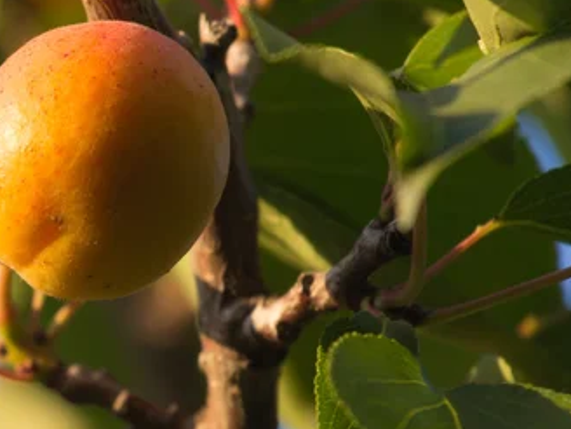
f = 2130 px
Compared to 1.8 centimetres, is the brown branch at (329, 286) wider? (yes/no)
No
